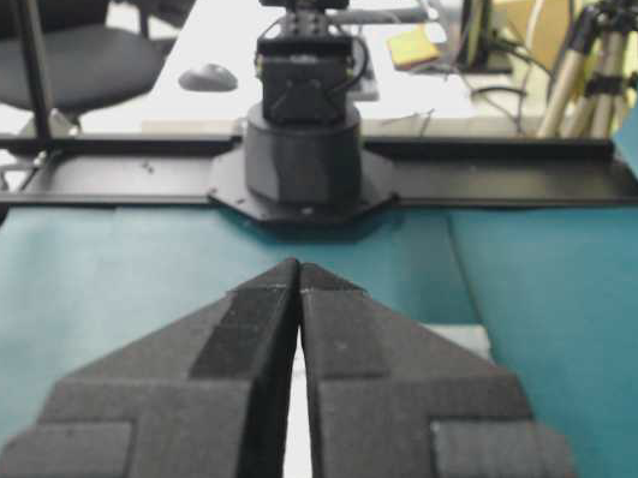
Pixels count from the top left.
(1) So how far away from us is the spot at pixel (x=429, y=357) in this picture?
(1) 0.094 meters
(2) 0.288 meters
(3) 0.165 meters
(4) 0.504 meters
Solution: (1)
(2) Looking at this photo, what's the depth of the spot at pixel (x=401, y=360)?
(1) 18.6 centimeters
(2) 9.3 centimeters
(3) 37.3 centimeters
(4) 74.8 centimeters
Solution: (2)
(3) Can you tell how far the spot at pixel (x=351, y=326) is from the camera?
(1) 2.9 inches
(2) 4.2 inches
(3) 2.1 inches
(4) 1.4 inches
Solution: (2)
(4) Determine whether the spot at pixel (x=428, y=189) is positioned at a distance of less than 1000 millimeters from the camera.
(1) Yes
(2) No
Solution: (1)
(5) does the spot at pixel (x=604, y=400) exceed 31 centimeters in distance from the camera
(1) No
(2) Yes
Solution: (2)
